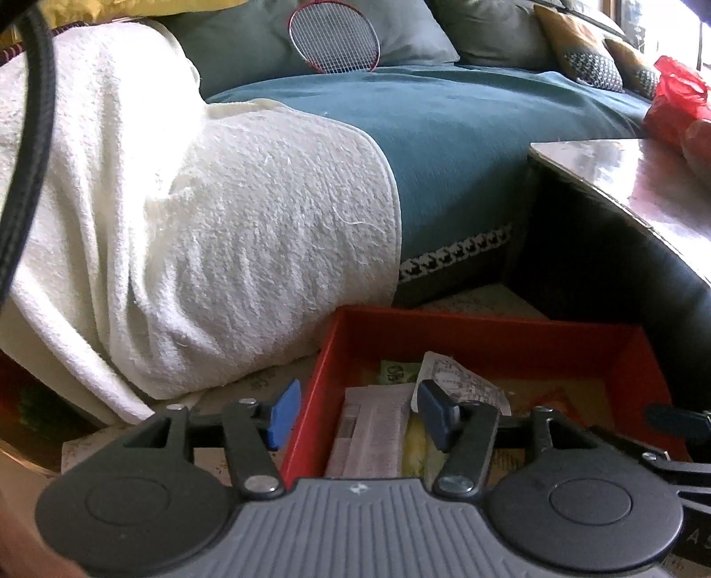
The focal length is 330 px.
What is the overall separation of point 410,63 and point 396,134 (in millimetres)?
595

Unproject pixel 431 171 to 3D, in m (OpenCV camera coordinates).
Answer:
(0.058, -0.107, 0.239)

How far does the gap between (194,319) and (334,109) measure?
0.270 m

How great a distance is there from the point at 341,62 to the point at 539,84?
1.285 feet

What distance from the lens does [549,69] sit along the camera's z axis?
29.80 inches

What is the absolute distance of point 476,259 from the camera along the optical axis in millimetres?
311

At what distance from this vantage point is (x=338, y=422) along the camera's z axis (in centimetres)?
25.1

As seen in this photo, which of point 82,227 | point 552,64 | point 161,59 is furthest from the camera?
point 552,64

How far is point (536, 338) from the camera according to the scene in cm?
24.2

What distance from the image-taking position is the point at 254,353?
0.770 ft

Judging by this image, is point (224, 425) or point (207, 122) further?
point (207, 122)

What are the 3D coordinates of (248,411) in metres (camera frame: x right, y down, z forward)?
(-0.033, 0.031, 0.094)

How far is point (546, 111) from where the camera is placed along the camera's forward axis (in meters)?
0.319

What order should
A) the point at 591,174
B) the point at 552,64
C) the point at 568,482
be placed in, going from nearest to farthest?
the point at 568,482, the point at 591,174, the point at 552,64

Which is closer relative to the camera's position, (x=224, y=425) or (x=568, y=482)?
(x=568, y=482)

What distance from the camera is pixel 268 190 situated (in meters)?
0.208

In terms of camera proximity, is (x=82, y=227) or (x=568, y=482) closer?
(x=568, y=482)

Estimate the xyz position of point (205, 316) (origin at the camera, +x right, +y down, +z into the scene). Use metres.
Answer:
(-0.101, 0.005, 0.204)

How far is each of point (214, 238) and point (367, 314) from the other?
130 mm

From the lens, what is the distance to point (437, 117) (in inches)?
10.74

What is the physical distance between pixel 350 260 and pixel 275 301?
0.060 metres

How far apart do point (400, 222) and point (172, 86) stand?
1.032ft

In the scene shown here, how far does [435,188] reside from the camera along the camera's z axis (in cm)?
24.2
